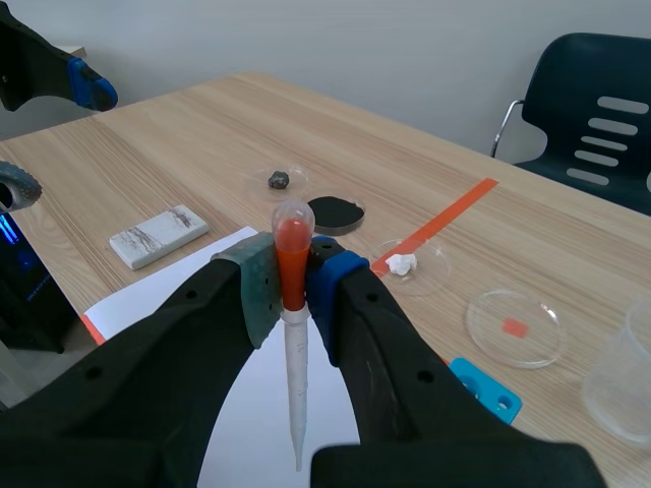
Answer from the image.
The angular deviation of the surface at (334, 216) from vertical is 88°.
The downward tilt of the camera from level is 41°.
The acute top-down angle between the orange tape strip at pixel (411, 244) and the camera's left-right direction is 44°.
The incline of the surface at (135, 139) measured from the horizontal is 0°.
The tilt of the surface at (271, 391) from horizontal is 0°.
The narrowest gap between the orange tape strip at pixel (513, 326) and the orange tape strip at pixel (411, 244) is 12.9 cm.
